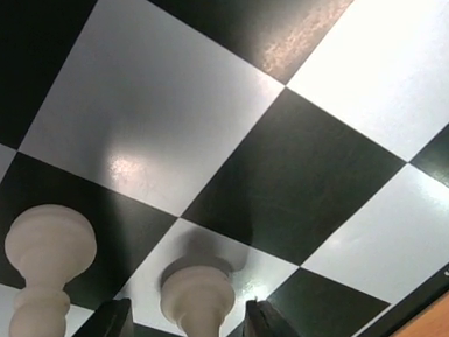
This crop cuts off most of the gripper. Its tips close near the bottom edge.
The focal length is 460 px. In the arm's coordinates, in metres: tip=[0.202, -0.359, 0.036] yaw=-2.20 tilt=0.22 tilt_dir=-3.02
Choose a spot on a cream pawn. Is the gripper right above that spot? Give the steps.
Cream pawn: at (201, 315)
Where the gripper would land: (190, 327)
Offset right in the image ≈ 0.002 m
Offset up in the image ≈ 0.006 m
Image right, in the arm's axes = (cos(yaw), sin(yaw)) = (cos(-2.20), sin(-2.20)) = (-0.589, -0.808)
Image up, in the arm's axes = (-sin(yaw), cos(yaw)) = (0.808, -0.589)
Move = offset right · image right + offset up · image up = 0.002 · (-0.589, -0.808) + 0.006 · (0.808, -0.589) = (0.004, -0.005) m
Goal = tip + move = (0.202, -0.359) + (0.004, -0.005) = (0.206, -0.364) m
Distance to move = √(0.004² + (-0.005)²) = 0.006 m
Lined up (within 0.02 m)? 0.006 < 0.02, so yes
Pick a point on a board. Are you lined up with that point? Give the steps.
Board: at (168, 114)
Where the gripper would land: (190, 327)
Offset right in the image ≈ -0.003 m
Offset up in the image ≈ 0.046 m
Image right, in the arm's axes = (cos(yaw), sin(yaw)) = (cos(-2.20), sin(-2.20)) = (-0.589, -0.808)
Image up, in the arm's axes = (-sin(yaw), cos(yaw)) = (0.808, -0.589)
Move = offset right · image right + offset up · image up = -0.003 · (-0.589, -0.808) + 0.046 · (0.808, -0.589) = (0.039, -0.025) m
Goal = tip + move = (0.202, -0.359) + (0.039, -0.025) = (0.241, -0.384) m
Distance to move = √(0.039² + (-0.025)²) = 0.046 m
Lined up (within 0.02 m)? 0.046 ≥ 0.02, so no
